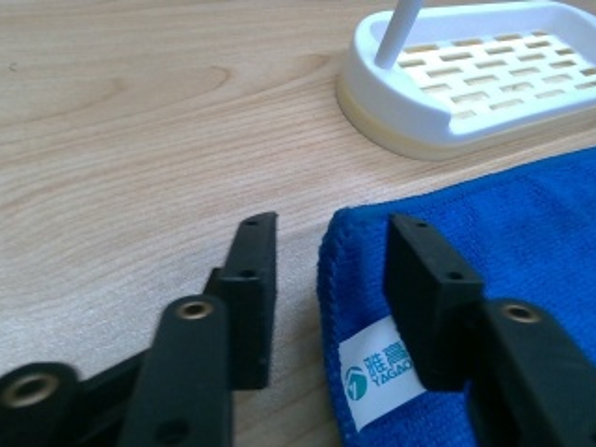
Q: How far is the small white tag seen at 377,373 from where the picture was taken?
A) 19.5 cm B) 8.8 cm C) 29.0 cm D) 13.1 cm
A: B
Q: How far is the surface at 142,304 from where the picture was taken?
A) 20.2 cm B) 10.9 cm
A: B
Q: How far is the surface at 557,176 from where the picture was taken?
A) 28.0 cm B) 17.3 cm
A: B
